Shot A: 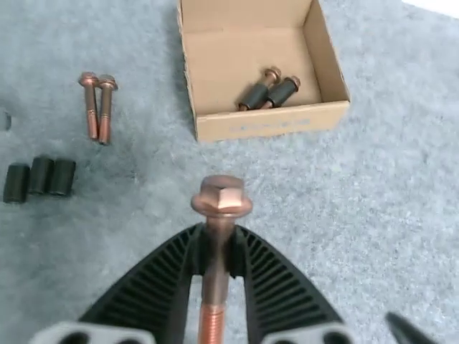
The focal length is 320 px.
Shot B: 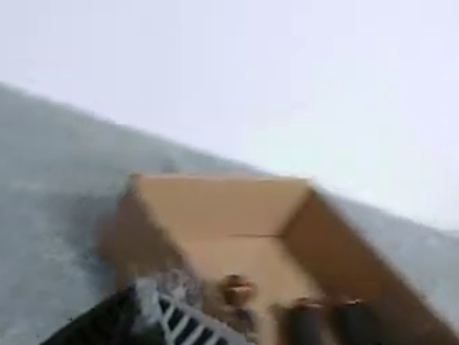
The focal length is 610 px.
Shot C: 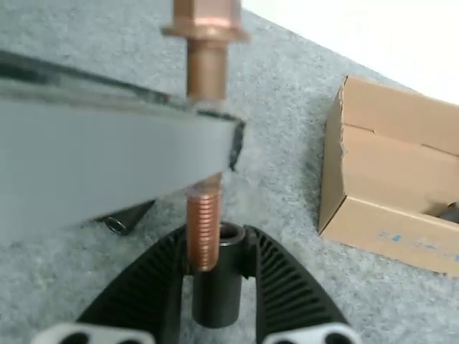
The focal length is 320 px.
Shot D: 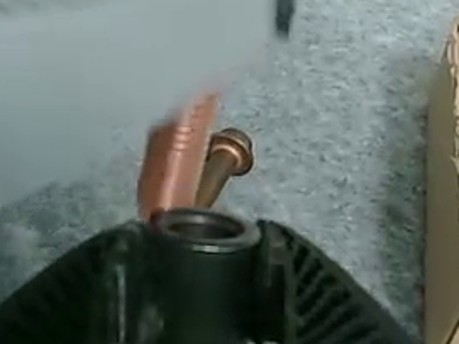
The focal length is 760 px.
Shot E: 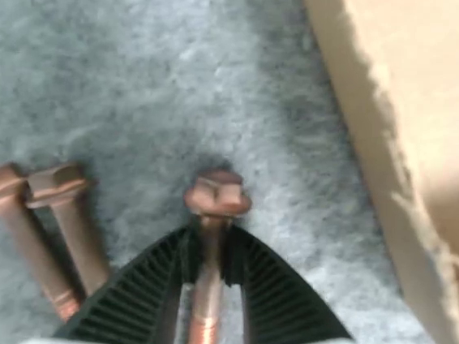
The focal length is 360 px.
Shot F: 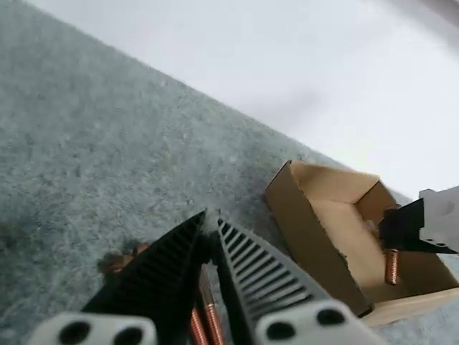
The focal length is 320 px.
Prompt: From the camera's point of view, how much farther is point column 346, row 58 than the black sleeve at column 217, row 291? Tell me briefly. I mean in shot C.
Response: Around 32.4cm, I think.

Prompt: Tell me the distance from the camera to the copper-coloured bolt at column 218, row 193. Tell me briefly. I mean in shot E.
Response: I'd estimate 9.8cm.

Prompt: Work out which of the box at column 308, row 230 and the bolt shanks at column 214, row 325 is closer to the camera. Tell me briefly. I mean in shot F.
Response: Should be the bolt shanks.

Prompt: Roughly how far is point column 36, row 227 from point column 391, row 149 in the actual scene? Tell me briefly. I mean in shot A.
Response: About 36.7cm, straight-line.

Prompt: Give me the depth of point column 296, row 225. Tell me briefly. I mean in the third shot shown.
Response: 24.2cm.

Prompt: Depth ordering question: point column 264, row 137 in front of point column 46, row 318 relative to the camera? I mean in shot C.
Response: no

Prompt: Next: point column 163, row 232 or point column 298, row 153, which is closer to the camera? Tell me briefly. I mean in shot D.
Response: Point column 163, row 232 is closer to the camera.

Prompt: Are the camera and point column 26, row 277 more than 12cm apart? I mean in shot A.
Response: yes

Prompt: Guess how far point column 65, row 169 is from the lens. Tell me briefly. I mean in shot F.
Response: It's roughly 25.6cm from the lens.

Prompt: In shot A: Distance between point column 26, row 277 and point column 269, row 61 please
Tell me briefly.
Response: Roughly 32.9cm.

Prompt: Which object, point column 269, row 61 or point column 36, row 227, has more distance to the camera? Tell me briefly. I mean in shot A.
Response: Point column 269, row 61, I'd say.

